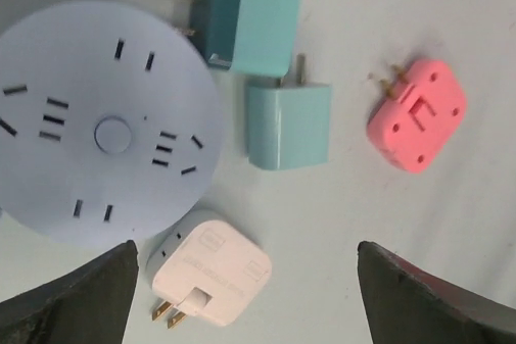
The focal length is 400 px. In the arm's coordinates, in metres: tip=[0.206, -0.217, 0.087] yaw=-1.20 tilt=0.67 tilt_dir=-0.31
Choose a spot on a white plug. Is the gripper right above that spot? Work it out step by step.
White plug: pixel (207, 271)
Where the gripper would land: (200, 209)
Offset right in the image ≈ 0.009 m
Offset up in the image ≈ -0.046 m
Image right, in the arm's axes = (cos(yaw), sin(yaw)) = (cos(-1.20), sin(-1.20)) = (0.362, -0.932)
Image up, in the arm's axes = (-sin(yaw), cos(yaw)) = (0.932, 0.362)
Move = offset right · image right + offset up · image up = 0.009 · (0.362, -0.932) + (-0.046) · (0.932, 0.362) = (-0.040, -0.025) m
Goal = tip + move = (0.206, -0.217) + (-0.040, -0.025) = (0.166, -0.242) m
Distance to move = √((-0.040)² + (-0.025)²) = 0.047 m
Lined up (within 0.02 m)? 0.047 ≥ 0.02, so no
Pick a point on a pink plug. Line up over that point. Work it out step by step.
Pink plug: pixel (423, 110)
Where the gripper would land: (200, 209)
Offset right in the image ≈ 0.160 m
Offset up in the image ≈ 0.032 m
Image right, in the arm's axes = (cos(yaw), sin(yaw)) = (cos(-1.20), sin(-1.20)) = (0.362, -0.932)
Image up, in the arm's axes = (-sin(yaw), cos(yaw)) = (0.932, 0.362)
Move = offset right · image right + offset up · image up = 0.160 · (0.362, -0.932) + 0.032 · (0.932, 0.362) = (0.088, -0.138) m
Goal = tip + move = (0.206, -0.217) + (0.088, -0.138) = (0.294, -0.355) m
Distance to move = √(0.088² + (-0.138)²) = 0.164 m
Lined up before moving (within 0.02 m)? 0.164 ≥ 0.02, so no
